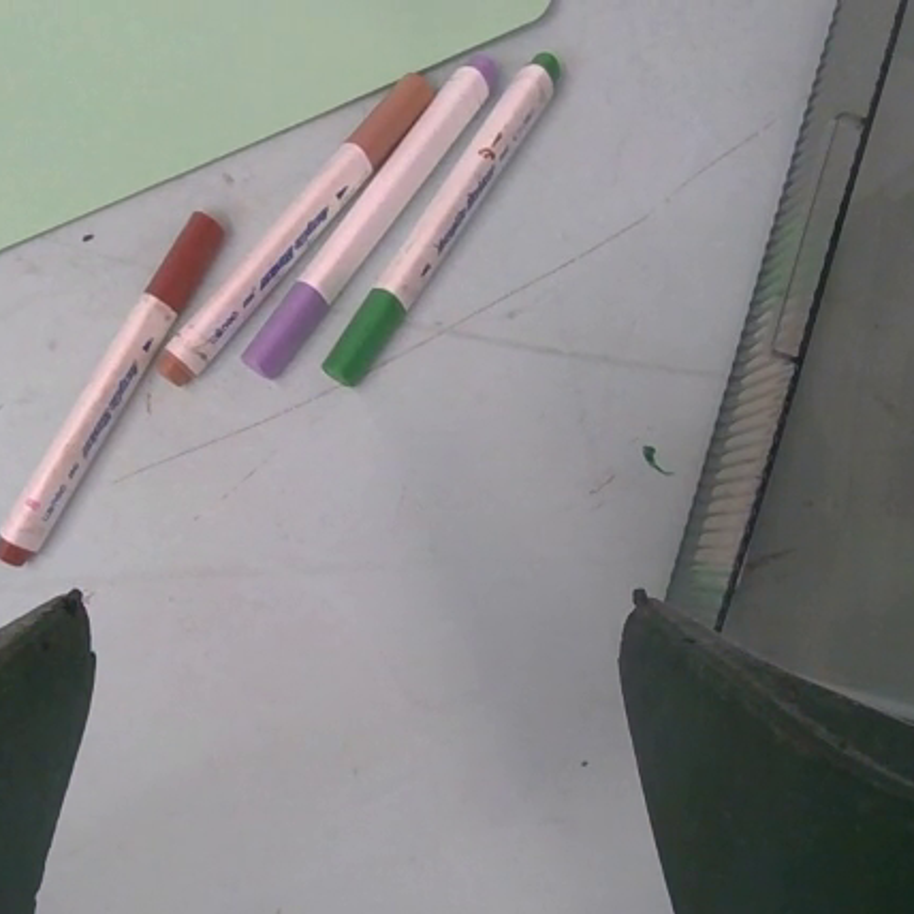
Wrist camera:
Q: Suppose the robot wants the red-capped marker at [45, 500] dead centre in its view. Should it rotate the camera left or right?
A: left
Q: If the teal-capped marker at [453, 203] were turned to face away from the red cap at [178, 278], which way would it face in the image, right or left?
A: right
Q: If we want the red cap at [178, 278] and the teal-capped marker at [453, 203] less likely to touch, which way should the red cap at [178, 278] be nudged sideways in the picture, right or left?
A: left
Q: Imagine wiping the image blank with a sideways stroke beginning at the left border. Does the red-capped marker at [45, 500] vanish ahead of the centre point?
A: yes
